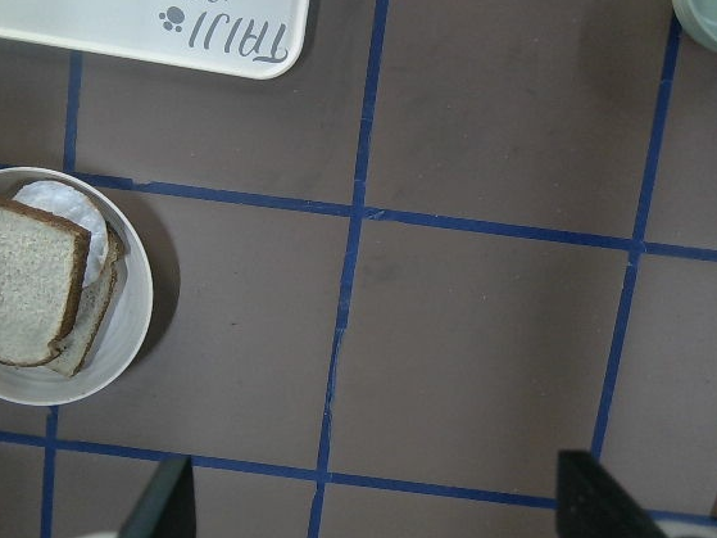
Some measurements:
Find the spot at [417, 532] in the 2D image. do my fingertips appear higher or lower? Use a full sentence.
The fingertips are higher in the 2D image.
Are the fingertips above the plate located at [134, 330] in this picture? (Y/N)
N.
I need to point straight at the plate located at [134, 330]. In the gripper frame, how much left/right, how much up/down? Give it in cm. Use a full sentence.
The in-plane displacement from the gripper axis to the plate located at [134, 330] amounts to 17.4 centimeters to the left and 4.5 centimeters down.
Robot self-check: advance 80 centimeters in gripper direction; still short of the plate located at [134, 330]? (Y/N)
N
